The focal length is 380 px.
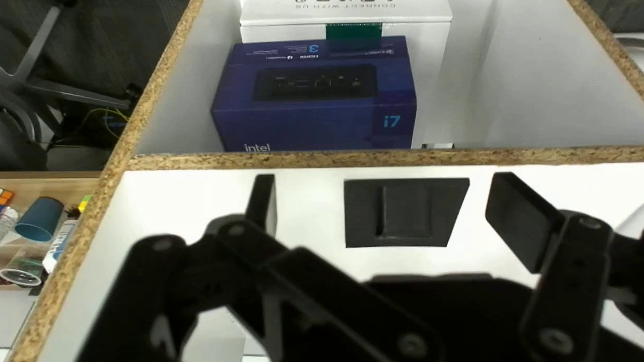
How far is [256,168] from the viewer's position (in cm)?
21.9

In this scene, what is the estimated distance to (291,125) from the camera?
0.378 meters

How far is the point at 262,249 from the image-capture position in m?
0.101

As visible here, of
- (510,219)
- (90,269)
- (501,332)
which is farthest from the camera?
(90,269)

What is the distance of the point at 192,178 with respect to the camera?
226 mm

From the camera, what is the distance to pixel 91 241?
20.5 cm

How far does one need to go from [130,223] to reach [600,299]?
0.765 ft

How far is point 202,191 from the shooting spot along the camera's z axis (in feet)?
0.765

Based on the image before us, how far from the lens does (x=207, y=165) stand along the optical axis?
22.5 centimetres

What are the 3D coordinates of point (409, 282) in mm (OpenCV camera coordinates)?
(21, 25, 93)

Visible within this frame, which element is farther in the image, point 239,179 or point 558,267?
point 239,179

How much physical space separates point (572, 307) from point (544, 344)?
0.014m

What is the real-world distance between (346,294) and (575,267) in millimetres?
54

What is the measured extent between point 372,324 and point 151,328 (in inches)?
1.74

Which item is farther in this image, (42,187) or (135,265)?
(42,187)

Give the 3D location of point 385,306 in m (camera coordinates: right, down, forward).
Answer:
(0.013, 0.025, 0.078)

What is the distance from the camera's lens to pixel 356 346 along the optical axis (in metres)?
0.071

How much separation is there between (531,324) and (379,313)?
0.029 meters

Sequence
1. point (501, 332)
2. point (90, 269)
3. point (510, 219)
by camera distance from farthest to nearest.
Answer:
point (90, 269), point (510, 219), point (501, 332)

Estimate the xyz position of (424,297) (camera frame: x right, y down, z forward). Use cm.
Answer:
(2.4, 2.7, 8.8)

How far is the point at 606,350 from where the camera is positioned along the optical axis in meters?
0.075

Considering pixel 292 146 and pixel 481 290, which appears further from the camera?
pixel 292 146

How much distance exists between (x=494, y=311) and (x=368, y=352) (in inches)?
1.30
